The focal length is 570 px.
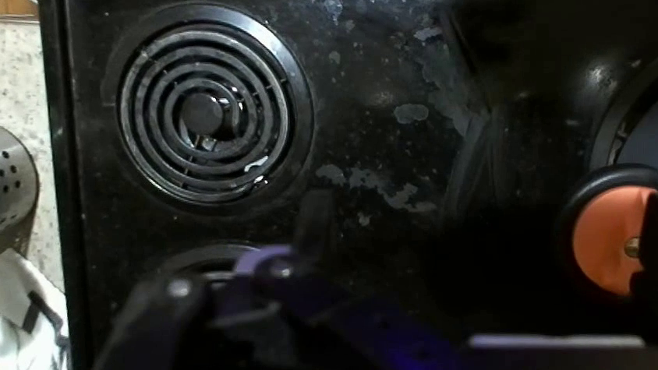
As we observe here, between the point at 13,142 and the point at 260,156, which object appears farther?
the point at 13,142

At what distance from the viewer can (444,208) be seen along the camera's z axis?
48.7 cm

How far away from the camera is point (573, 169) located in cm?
45.7

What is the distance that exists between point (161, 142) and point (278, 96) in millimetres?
112

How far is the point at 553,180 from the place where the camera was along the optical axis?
463mm

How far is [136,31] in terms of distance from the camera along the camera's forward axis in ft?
1.582

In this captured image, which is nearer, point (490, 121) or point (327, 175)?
point (490, 121)

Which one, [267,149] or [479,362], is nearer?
[479,362]

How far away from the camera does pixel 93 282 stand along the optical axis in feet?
1.867

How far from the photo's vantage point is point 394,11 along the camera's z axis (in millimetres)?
447

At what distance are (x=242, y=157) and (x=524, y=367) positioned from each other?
43.4 cm

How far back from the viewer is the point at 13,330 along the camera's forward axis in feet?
2.082

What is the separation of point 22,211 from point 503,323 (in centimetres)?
46.8

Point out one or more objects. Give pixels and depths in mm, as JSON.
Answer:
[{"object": "black stovetop", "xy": [374, 101], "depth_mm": 472}]

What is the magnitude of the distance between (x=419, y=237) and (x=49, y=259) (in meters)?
0.384

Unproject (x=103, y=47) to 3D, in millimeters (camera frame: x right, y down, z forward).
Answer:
(-189, -117, 494)

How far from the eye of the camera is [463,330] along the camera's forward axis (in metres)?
0.516

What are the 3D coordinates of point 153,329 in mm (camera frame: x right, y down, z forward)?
(-29, 24, 100)
